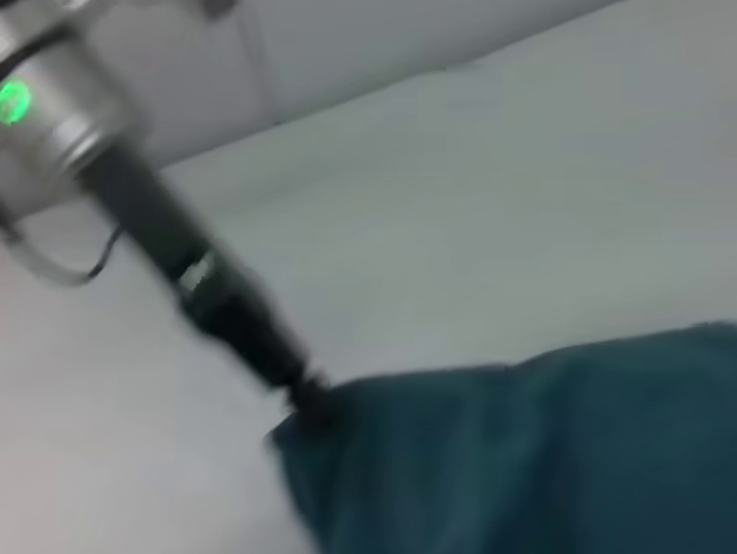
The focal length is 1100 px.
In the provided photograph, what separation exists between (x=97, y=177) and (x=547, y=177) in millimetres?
361

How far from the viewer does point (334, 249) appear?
0.71 meters

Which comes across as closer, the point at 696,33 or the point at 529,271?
the point at 529,271

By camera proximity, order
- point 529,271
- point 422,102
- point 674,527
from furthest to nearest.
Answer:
1. point 422,102
2. point 529,271
3. point 674,527

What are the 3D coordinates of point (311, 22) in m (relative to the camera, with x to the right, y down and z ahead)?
(-0.045, -0.201, 0.869)

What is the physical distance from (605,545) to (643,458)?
0.178 feet

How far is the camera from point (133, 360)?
643 millimetres

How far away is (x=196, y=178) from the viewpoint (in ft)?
2.73

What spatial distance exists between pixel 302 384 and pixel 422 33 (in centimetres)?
47.3

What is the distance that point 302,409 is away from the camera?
539mm

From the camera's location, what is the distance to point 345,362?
0.60 meters

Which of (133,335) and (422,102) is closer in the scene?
(133,335)

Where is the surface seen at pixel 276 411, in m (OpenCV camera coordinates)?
(-0.048, 0.070, 0.577)

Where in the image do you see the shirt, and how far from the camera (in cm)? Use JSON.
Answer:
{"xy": [625, 522], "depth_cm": 45.8}

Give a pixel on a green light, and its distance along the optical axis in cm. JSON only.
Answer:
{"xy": [17, 104], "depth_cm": 46.2}

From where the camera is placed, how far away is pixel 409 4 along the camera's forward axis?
2.967ft

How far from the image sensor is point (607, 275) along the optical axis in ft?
2.06

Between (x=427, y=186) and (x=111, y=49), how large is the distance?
253 mm

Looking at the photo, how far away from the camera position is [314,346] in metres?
0.62
